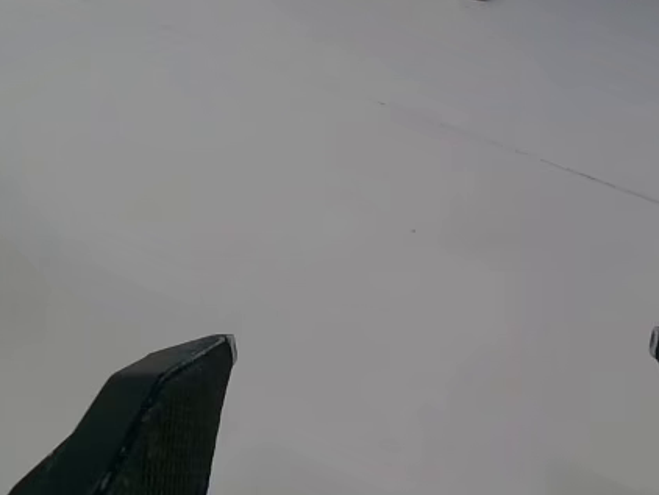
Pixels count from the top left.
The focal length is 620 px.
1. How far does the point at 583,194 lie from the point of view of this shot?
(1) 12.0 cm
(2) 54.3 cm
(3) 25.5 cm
3
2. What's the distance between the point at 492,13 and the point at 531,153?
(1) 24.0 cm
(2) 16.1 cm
2
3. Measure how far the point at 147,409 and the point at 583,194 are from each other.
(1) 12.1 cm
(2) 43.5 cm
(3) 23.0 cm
3
